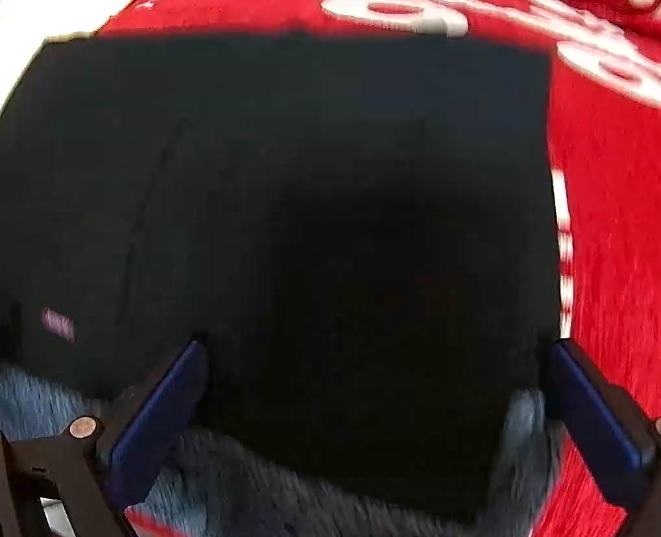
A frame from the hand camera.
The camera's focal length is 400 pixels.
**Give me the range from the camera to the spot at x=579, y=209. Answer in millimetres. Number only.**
172

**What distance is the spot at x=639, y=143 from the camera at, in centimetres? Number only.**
19.5

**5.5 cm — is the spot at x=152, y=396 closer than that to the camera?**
No.

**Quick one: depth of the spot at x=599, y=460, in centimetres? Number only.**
6.8

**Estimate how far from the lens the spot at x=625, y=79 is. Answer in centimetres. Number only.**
23.3

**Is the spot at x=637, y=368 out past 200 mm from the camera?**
No.

